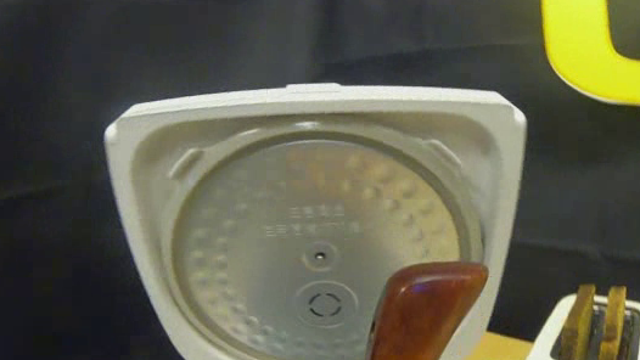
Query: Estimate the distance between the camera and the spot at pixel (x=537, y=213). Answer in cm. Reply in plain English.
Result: Somewhere near 56.5 centimeters.
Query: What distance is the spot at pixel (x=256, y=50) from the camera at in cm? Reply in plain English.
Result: It's roughly 96.1 centimeters from the lens.
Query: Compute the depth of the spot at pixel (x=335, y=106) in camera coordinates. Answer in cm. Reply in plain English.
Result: 19.5 centimeters from the camera.
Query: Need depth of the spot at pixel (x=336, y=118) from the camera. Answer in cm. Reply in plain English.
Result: The camera is 20.5 centimeters from the spot at pixel (x=336, y=118).
